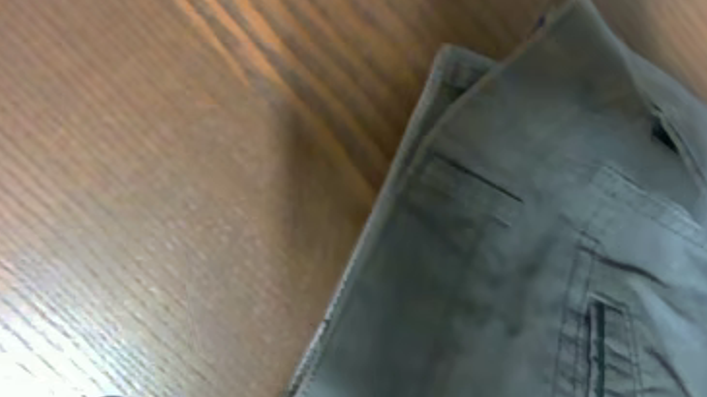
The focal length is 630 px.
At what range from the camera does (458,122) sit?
0.870 feet

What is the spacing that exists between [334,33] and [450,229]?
0.09m

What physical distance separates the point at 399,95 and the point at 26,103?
13.7 cm

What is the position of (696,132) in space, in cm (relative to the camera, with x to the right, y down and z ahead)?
(16.3, -3.2, 28.0)

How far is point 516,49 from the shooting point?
27.3 centimetres

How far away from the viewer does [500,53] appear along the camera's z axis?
10.74 inches

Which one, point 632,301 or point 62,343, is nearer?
point 62,343

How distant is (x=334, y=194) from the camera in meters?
0.26

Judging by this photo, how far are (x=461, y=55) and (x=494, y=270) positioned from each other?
9.4 centimetres

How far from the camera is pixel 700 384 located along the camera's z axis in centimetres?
28.3

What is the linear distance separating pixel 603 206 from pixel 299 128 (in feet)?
0.46

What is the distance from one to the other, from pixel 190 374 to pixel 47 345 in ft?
0.16

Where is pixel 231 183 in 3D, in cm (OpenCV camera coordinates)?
(-4.6, -0.6, 25.0)

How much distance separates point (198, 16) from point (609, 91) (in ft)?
0.58

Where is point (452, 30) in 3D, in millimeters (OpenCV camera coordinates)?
(43, -73, 269)

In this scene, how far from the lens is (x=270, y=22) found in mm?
255

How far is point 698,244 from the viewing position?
0.28 metres

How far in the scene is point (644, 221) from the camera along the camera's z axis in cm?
27.9

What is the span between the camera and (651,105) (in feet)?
0.91

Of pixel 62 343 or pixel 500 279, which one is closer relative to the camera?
pixel 62 343

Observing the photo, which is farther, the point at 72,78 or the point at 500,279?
the point at 500,279
